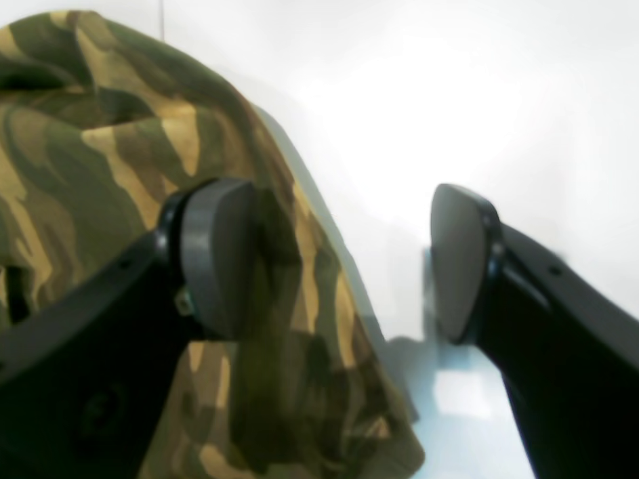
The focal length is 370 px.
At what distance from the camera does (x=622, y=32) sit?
93 millimetres

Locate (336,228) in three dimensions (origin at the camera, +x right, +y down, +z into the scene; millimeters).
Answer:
(6, -3, 118)

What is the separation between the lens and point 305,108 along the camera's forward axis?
0.12 metres

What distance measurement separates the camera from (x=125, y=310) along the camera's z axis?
0.07m

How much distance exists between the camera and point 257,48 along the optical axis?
0.12 meters

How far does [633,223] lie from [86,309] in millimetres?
129

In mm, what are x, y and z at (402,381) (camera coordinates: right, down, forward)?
(27, 46, 117)

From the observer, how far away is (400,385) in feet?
0.38

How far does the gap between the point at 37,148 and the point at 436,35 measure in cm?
13.9

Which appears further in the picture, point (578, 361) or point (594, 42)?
point (594, 42)

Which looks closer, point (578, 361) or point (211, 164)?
point (578, 361)

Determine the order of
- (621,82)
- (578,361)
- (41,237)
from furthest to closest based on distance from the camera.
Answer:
(41,237) → (621,82) → (578,361)

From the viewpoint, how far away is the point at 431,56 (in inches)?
4.24

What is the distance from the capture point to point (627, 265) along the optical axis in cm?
9.7

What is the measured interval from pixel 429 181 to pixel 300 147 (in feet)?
0.14

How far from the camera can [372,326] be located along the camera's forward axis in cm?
11.7

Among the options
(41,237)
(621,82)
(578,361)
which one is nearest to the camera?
(578,361)

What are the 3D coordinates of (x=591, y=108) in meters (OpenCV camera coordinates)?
(0.074, -0.036, 0.096)

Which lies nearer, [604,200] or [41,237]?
[604,200]

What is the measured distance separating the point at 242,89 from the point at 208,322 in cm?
7.9

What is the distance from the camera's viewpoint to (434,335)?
11.5 centimetres

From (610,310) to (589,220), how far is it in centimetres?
5.1

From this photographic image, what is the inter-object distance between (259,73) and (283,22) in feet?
0.06
